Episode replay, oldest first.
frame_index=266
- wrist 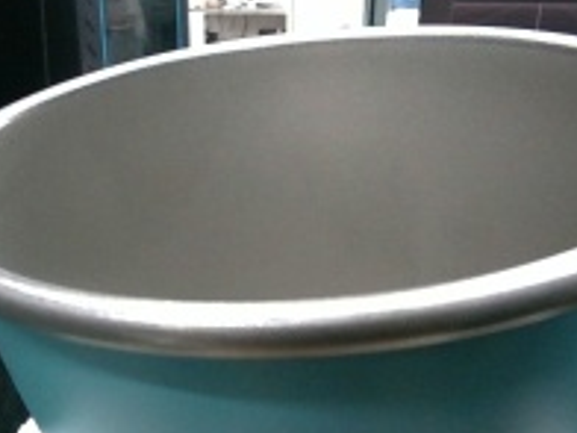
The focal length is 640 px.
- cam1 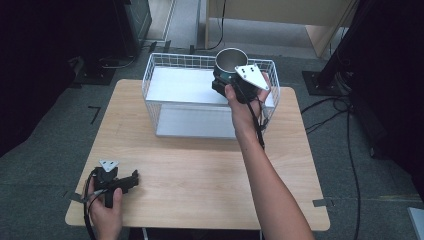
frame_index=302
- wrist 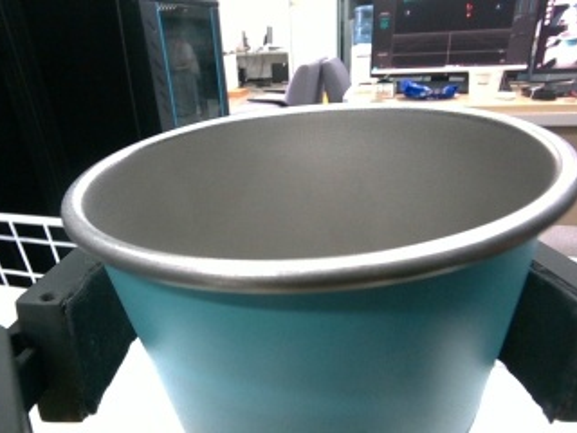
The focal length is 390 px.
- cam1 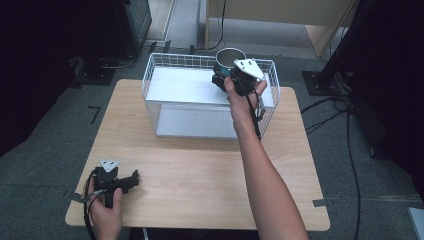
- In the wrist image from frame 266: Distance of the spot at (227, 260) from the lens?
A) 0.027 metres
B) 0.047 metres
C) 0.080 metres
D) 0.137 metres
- D
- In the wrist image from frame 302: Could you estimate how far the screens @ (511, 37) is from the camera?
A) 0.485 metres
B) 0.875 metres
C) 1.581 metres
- C
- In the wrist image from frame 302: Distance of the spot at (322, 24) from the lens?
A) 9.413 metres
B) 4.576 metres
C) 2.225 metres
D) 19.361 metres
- B
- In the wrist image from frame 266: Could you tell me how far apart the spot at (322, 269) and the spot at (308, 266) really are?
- 0.003 metres
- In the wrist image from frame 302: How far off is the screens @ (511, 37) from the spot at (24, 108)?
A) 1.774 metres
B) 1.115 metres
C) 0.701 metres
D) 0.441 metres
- A
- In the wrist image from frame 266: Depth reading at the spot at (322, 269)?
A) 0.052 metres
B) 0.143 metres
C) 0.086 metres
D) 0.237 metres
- B
